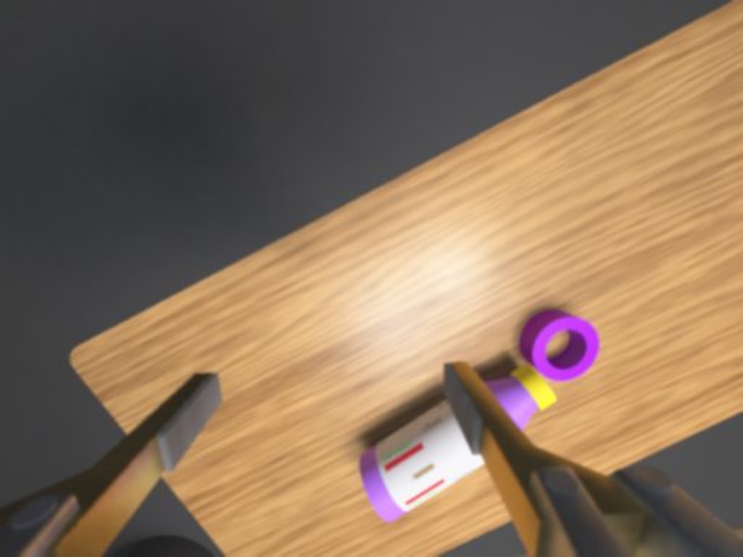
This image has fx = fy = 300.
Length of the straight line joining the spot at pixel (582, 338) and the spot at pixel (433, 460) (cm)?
14.2 cm
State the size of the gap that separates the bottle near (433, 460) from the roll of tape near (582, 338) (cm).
0.4 cm
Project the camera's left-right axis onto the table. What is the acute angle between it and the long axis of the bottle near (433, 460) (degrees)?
34°
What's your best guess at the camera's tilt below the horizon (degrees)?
78°
